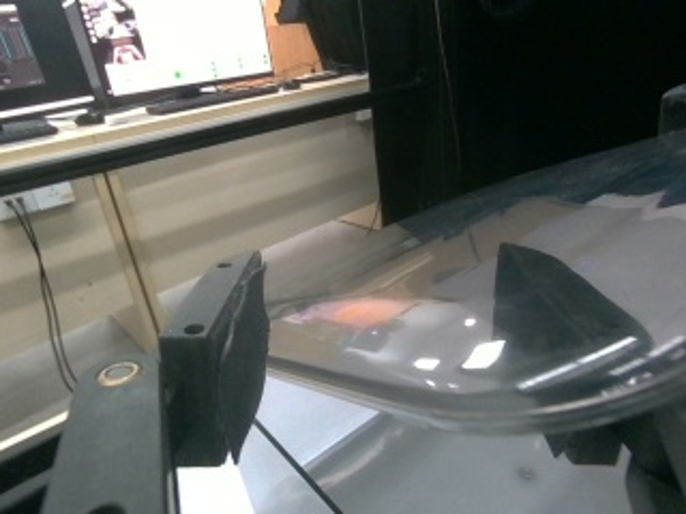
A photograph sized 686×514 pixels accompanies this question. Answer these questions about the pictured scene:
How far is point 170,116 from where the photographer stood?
127.4 cm

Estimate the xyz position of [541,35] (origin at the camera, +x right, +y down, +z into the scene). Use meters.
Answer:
(0.512, -0.573, 1.204)

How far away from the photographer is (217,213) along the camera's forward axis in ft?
4.815

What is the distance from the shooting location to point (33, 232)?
1.125 metres

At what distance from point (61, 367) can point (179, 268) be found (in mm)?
531

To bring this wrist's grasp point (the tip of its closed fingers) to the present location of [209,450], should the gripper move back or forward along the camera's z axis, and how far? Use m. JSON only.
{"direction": "back", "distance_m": 0.038}

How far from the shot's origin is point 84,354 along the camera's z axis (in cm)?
151.6

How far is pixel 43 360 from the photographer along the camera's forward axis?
1568 millimetres

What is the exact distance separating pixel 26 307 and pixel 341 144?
1102 millimetres

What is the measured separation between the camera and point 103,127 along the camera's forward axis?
1257 millimetres

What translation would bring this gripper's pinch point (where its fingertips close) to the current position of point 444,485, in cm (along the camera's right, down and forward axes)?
(4.2, 10.4, 11.3)

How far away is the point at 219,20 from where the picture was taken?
62.11 inches

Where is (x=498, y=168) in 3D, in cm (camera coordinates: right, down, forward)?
(49.2, -28.2, 148.2)

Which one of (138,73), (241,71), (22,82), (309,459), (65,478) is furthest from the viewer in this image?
(241,71)

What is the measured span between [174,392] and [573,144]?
1392 mm

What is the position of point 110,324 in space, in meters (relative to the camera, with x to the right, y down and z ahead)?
(-0.834, 0.243, 1.649)

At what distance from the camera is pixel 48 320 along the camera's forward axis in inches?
47.29

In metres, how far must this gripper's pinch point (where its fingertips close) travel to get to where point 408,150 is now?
1.355

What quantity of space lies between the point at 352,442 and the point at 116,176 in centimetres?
121.4

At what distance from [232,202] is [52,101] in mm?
608

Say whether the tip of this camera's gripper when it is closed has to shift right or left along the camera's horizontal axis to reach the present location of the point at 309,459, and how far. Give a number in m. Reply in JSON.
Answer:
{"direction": "left", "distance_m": 0.025}

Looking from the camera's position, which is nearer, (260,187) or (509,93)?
(509,93)

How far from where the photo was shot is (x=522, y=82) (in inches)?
51.10

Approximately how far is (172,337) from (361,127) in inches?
68.14

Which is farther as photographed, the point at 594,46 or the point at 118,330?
the point at 118,330

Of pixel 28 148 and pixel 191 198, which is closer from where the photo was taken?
pixel 28 148

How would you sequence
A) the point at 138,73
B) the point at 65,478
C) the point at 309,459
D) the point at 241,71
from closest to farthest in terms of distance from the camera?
the point at 65,478
the point at 309,459
the point at 138,73
the point at 241,71
